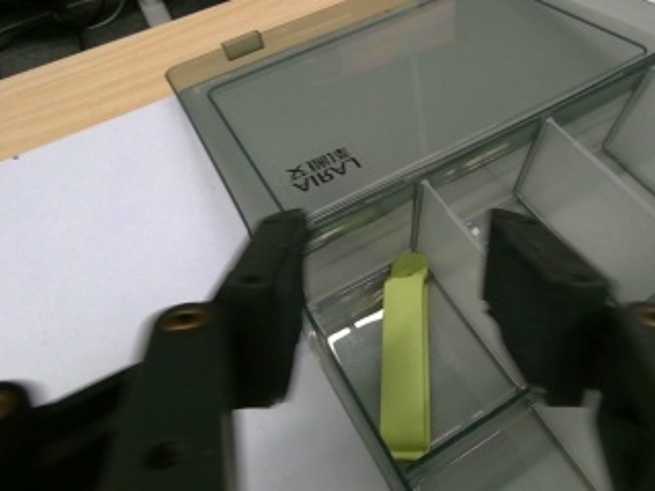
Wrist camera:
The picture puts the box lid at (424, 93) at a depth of 20 cm.
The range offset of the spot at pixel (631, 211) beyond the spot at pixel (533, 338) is 4 cm.
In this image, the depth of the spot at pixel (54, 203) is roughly 20 cm.
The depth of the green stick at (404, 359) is 13 cm.
